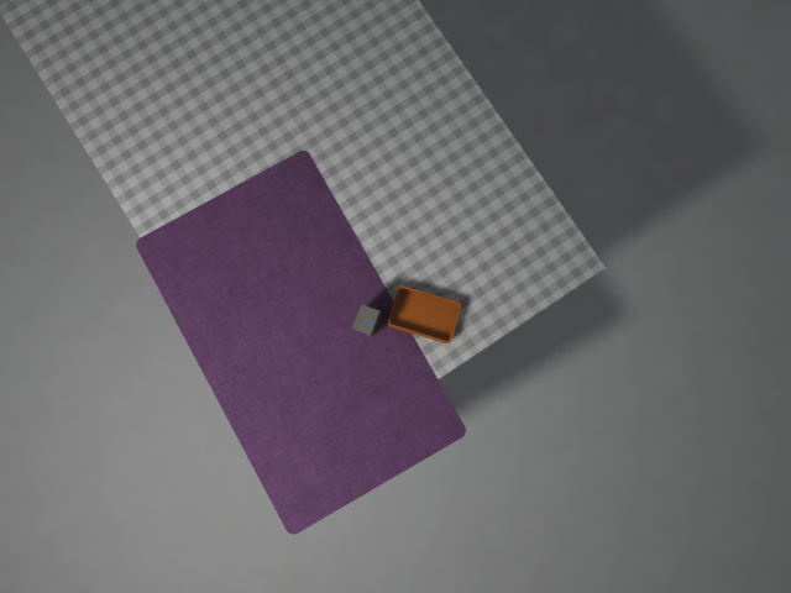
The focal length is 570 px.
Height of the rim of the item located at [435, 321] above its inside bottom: 2.1 cm
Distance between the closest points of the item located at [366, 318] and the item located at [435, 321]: 1.6 cm
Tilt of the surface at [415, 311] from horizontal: 0 deg
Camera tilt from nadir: 6 deg
